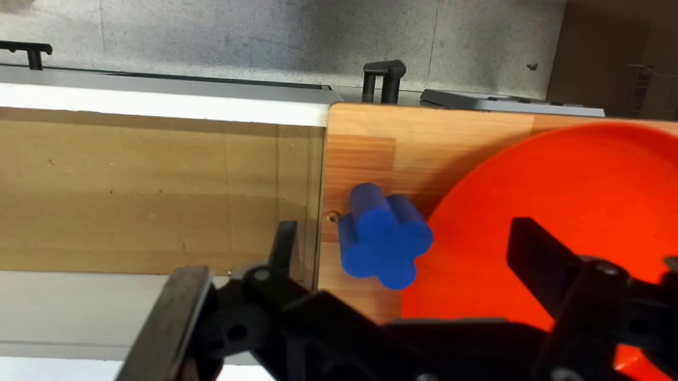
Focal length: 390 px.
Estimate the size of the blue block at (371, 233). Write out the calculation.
Actual size ≈ 4.8 cm
Edge pixels: (339, 221), (423, 253)
Apparent size = √((423 − 339)² + (253 − 221)²) = 90 px
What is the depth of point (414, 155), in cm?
21.2
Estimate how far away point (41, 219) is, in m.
0.320
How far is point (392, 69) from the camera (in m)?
0.347
